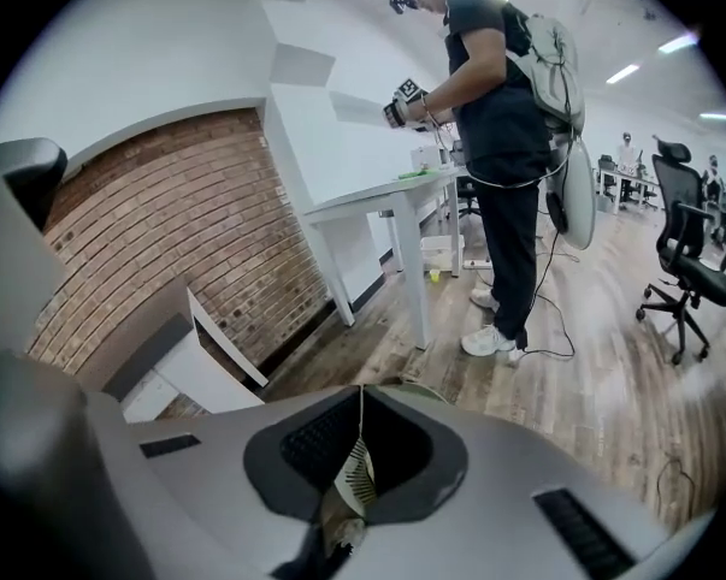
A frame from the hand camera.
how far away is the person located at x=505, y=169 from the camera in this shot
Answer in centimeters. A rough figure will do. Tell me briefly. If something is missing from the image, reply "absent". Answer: About 36 cm from the camera.
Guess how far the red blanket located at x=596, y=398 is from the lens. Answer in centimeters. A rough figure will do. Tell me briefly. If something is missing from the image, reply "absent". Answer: absent
